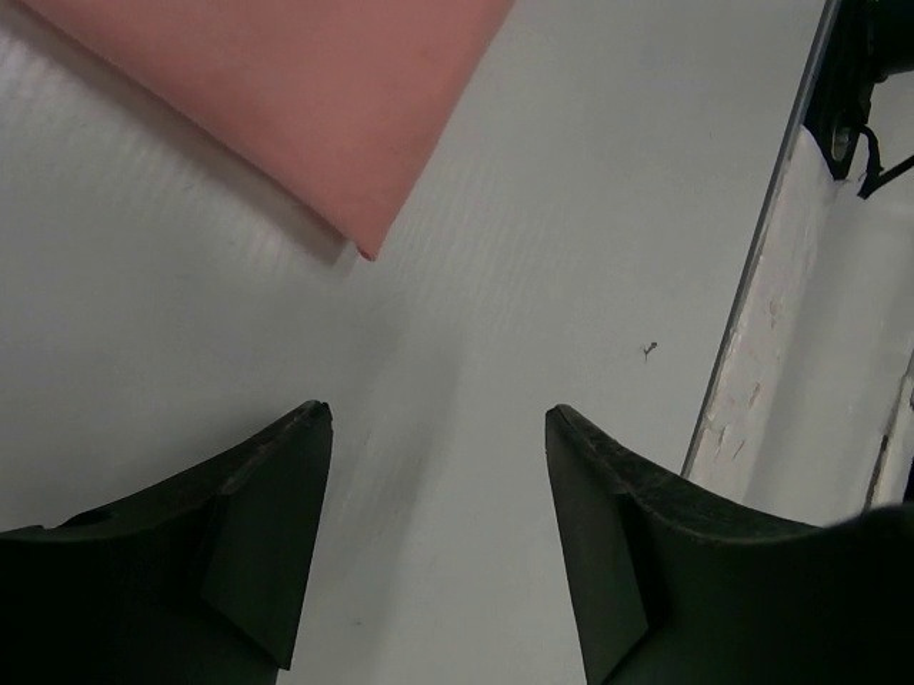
Query: Exercise: find the lateral displacement from the fingertips to the cloth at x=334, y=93. (in cm) Digits only. Use signs: + is right.
Result: -2.5
Query: How far in front of the end effector tip, along its axis, is the cloth? (in cm) Digits only.
Result: 5.5
